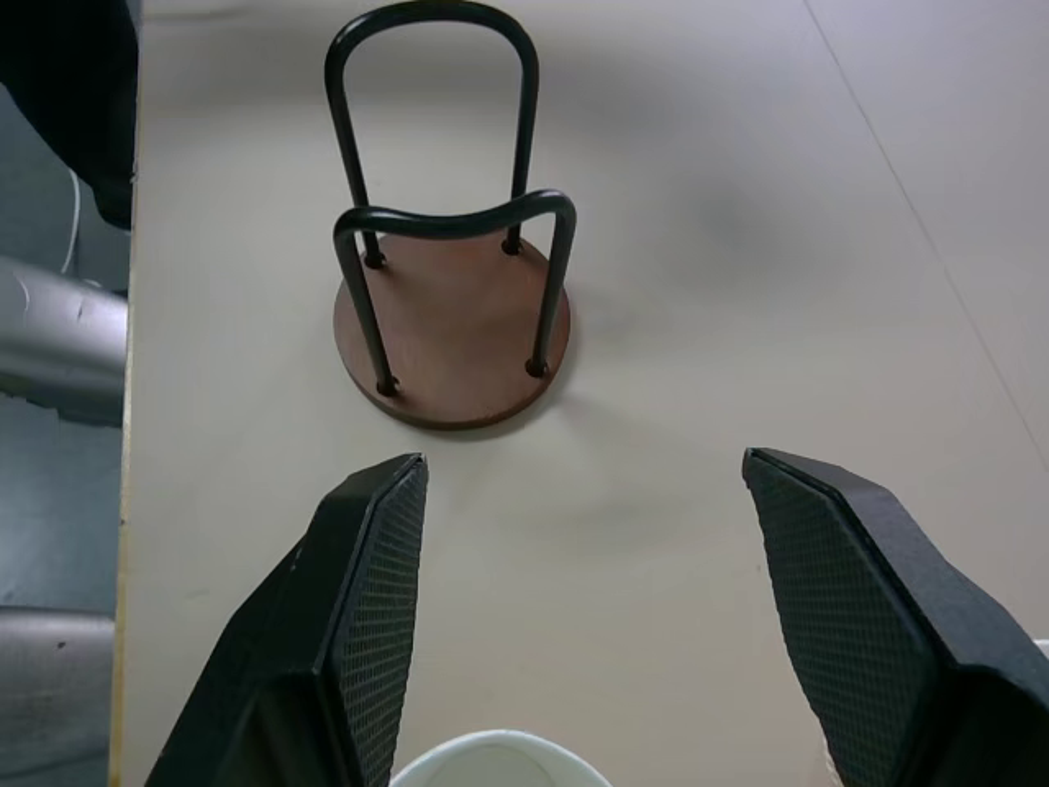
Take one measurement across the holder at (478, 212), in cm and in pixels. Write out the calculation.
True size ≈ 6.3 cm
Opposite edges: (340, 218), (574, 209)
Size in the image = √((574 − 340)² + (218 − 209)²) = 234 px
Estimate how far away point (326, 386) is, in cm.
27.8
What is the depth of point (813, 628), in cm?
8.2
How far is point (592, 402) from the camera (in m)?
0.284
